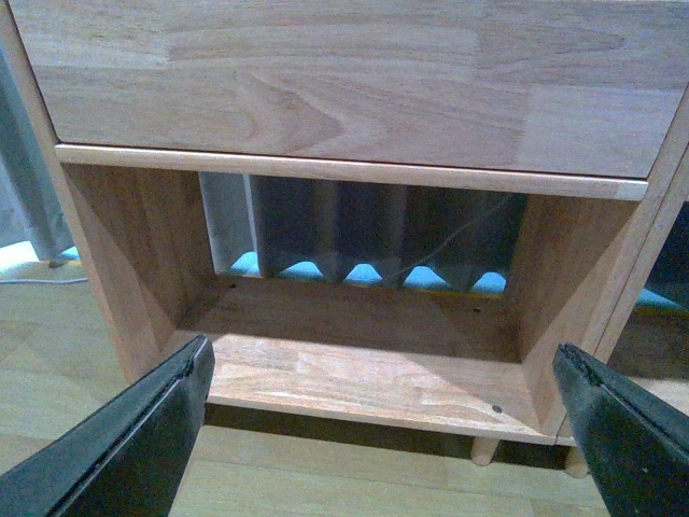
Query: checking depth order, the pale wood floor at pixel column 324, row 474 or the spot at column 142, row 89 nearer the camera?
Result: the spot at column 142, row 89
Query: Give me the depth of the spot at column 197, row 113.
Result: 38.3 centimeters
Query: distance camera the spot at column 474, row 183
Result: 35.9 centimeters
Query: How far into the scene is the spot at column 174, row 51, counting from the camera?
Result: 36.4 centimeters
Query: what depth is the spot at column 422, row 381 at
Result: 60.9 centimeters
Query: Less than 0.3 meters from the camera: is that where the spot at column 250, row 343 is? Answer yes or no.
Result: no
